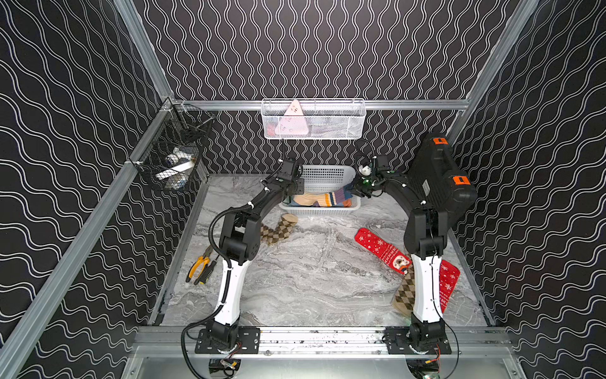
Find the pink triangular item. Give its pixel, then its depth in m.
(294, 122), 0.878 m
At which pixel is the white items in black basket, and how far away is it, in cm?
(176, 174), 74.4 cm
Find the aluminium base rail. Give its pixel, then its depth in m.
(286, 340), 0.772 m
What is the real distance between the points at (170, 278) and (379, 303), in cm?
80.9
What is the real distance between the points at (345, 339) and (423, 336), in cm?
24.1
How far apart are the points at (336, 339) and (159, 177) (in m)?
0.782
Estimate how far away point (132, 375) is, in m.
0.706
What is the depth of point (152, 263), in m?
0.847
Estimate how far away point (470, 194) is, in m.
0.791
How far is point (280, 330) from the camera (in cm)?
79.1
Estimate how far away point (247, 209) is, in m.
0.631
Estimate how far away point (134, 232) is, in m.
0.755
